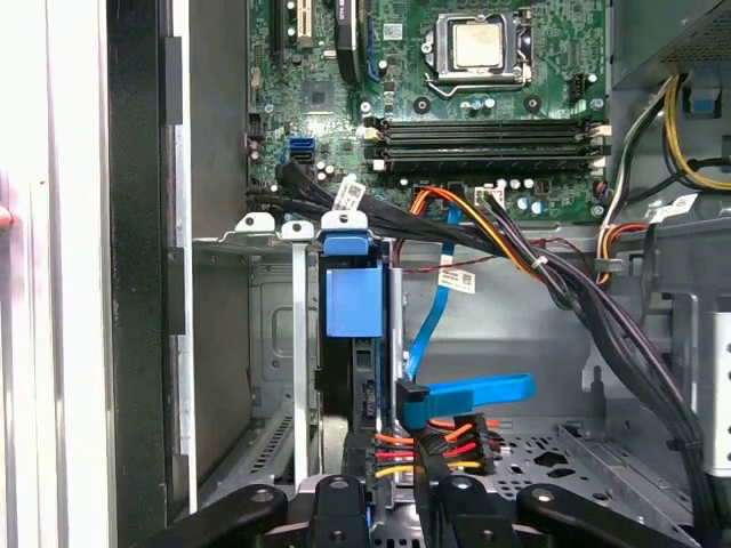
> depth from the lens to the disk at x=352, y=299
6.8 in
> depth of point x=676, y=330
11.9 in
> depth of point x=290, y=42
12.3 in
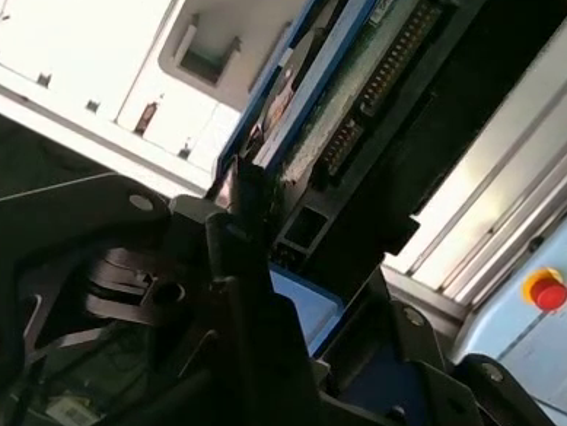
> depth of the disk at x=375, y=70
4.7 in
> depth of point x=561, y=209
21.1 in
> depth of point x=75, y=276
4.0 in
